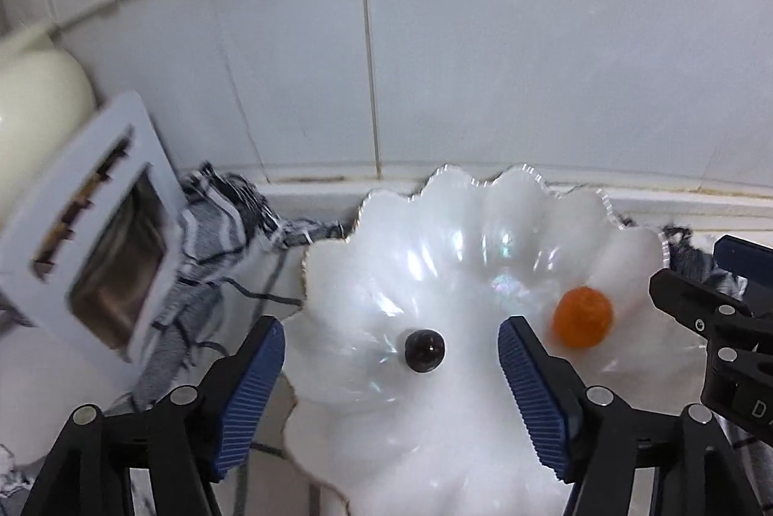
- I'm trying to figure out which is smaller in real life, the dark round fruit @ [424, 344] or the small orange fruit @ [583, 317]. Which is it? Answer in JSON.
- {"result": "dark round fruit"}
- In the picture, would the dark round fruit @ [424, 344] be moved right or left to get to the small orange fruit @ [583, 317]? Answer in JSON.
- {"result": "right"}
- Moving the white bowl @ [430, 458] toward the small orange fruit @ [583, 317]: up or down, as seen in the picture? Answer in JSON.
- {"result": "up"}
